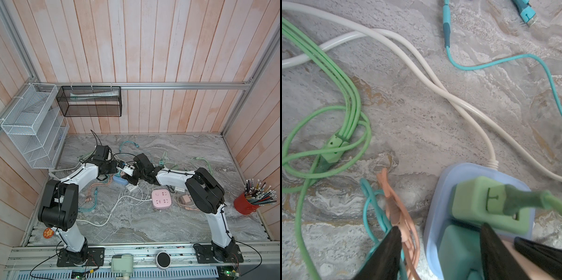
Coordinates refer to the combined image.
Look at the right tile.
Input: How far must the arm move sideways so the gripper is aligned with the light-blue socket block seen at 433,218 (cm)?
Output: Estimate: 0.4 centimeters left.
